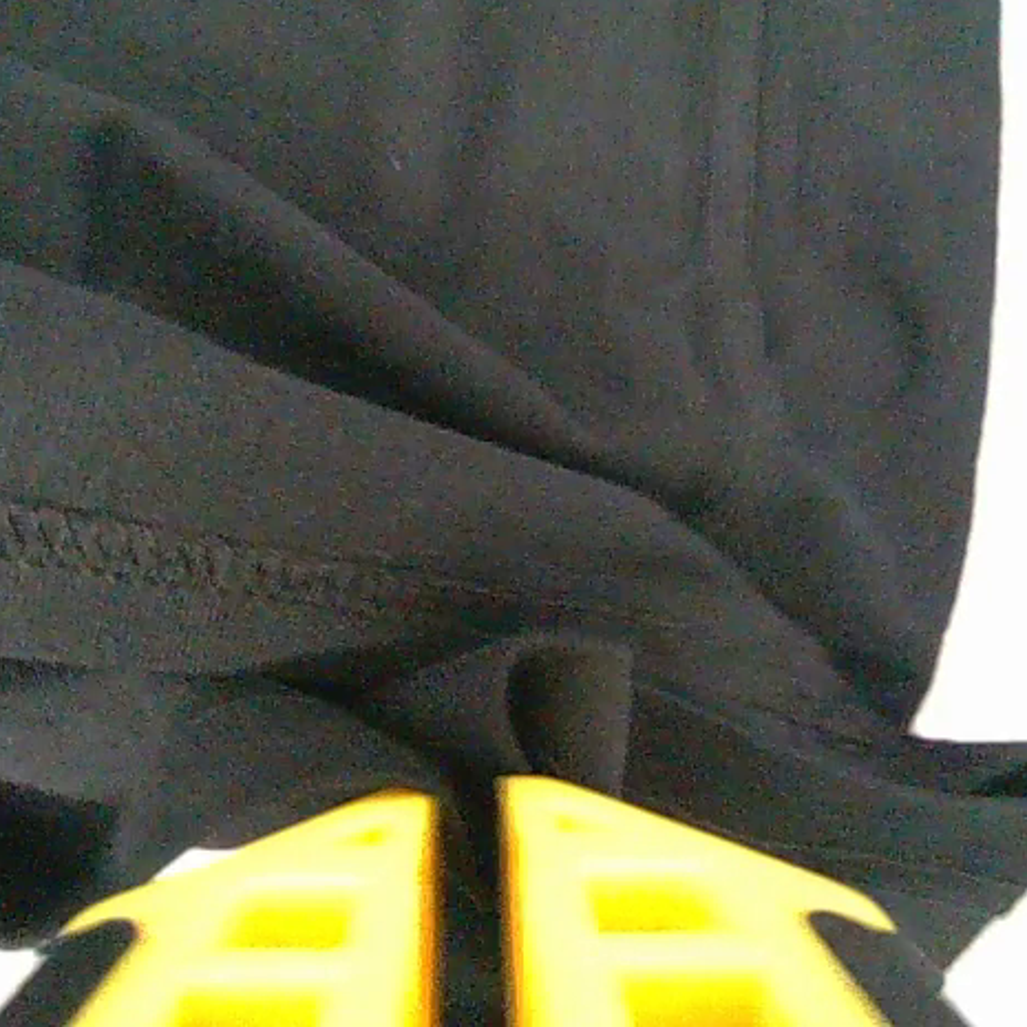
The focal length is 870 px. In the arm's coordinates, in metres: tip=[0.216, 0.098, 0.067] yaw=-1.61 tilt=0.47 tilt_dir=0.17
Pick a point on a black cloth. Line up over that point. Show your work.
Black cloth: pixel (445, 369)
Where the gripper would land: (469, 824)
Error right in the picture ≈ -0.006 m
Error up in the picture ≈ 0.055 m
Picture right, in the arm's axes = (cos(yaw), sin(yaw)) = (cos(-1.61), sin(-1.61)) = (-0.039, -0.999)
Picture up, in the arm's axes = (-sin(yaw), cos(yaw)) = (0.999, -0.039)
Move = error right * picture right + error up * picture up = -0.006 * (-0.039, -0.999) + 0.055 * (0.999, -0.039) = (0.055, 0.004) m
Target = tip + move = (0.216, 0.098) + (0.055, 0.004) = (0.271, 0.102) m
Distance to move = sqrt(0.055^2 + 0.004^2) = 0.055 m
Lined up before the move (within 0.02 m)? 0.055 >= 0.02, so no
